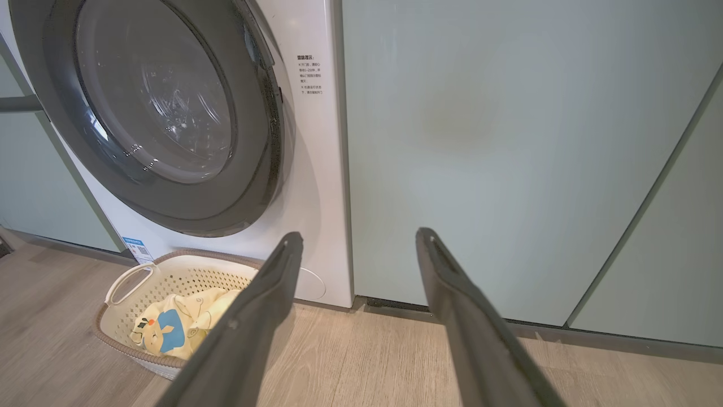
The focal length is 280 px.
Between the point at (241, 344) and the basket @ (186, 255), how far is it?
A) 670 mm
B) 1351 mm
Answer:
A
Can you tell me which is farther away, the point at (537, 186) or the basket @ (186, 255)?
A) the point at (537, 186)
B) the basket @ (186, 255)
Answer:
B
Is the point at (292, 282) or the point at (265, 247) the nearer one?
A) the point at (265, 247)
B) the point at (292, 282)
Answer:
B
